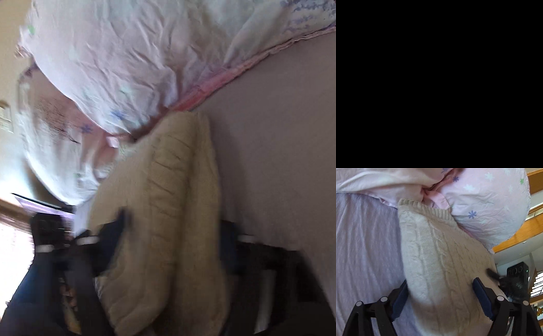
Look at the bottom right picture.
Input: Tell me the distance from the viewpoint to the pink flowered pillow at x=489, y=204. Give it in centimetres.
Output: 23.6 cm
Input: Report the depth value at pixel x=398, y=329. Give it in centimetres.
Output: 8.5 cm
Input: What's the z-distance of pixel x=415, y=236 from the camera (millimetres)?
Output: 106 mm
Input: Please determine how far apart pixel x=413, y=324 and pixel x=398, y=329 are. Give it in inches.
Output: 0.8 in
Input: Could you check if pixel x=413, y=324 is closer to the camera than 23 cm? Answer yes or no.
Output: Yes
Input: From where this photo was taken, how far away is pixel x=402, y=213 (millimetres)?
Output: 118 mm
